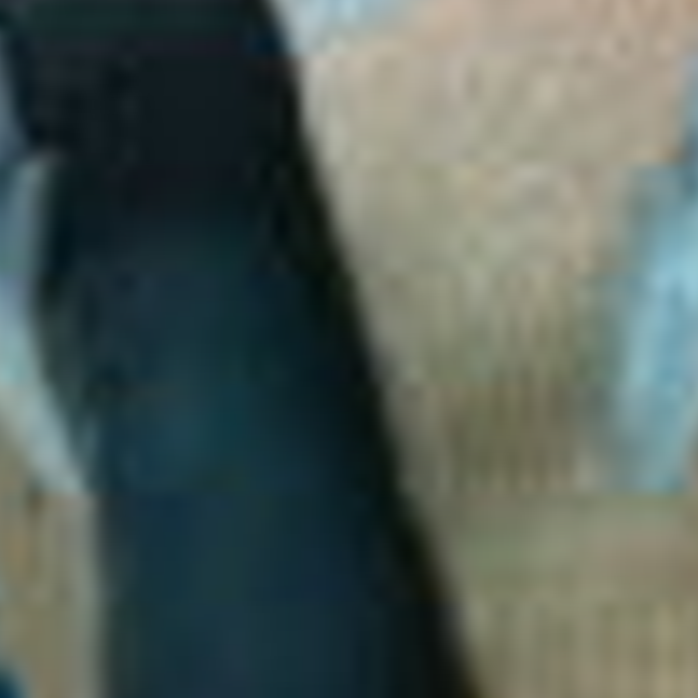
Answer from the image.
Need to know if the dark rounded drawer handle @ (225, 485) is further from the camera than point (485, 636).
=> No
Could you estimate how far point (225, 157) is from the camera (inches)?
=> 5.3 in
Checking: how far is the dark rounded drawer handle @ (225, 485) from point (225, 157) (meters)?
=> 0.035 m
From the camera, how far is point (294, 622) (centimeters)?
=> 10.8 cm
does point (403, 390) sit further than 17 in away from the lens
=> No
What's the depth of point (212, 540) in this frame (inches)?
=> 4.4 in
